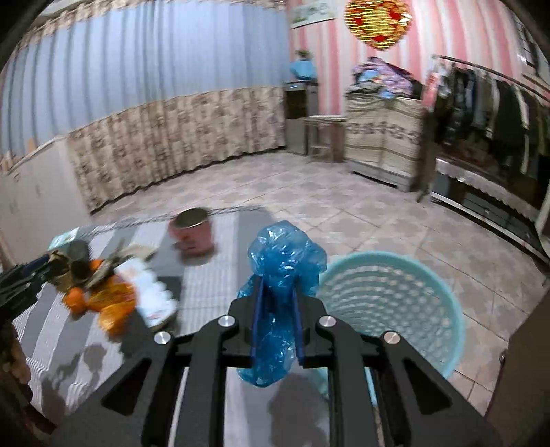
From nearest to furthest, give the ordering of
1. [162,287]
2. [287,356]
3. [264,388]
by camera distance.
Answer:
1. [287,356]
2. [264,388]
3. [162,287]

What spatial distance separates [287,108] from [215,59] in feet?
3.93

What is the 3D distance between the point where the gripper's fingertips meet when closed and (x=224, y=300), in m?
0.20

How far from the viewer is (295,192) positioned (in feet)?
5.64

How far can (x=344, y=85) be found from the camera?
2.08m

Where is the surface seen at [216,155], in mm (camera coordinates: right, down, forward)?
(-754, -894, 2520)

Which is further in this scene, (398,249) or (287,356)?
(398,249)

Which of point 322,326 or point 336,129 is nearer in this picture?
point 322,326

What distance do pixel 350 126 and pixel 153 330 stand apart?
217.3 centimetres

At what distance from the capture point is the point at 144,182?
2.04 m

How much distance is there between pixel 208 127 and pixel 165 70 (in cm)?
92.5

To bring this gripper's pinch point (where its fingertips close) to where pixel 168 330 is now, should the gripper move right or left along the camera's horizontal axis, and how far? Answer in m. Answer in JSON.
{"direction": "left", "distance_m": 0.143}

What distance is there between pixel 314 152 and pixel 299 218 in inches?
59.35

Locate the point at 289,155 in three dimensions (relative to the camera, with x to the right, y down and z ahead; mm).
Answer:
(187, -952, 2761)

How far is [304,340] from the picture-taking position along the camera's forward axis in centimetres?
6.9

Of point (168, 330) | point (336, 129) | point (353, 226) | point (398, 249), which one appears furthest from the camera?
point (336, 129)

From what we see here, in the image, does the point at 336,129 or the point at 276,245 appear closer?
the point at 276,245

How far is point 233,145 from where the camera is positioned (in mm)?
2596

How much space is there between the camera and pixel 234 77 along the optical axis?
6.979 ft

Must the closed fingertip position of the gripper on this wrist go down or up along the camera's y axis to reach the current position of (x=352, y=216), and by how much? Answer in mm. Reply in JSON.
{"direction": "up", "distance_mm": 97}

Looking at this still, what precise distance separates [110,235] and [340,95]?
106.36 inches

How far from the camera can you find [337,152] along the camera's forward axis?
2426 millimetres

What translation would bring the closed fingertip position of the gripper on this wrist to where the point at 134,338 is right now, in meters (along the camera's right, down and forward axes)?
(-0.193, 0.117, 0.079)

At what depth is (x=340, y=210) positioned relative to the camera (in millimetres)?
1451

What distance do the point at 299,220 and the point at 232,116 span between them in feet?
6.00

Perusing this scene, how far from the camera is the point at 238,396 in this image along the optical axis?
0.17 metres

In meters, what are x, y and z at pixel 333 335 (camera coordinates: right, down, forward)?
(0.021, 0.040, 0.067)
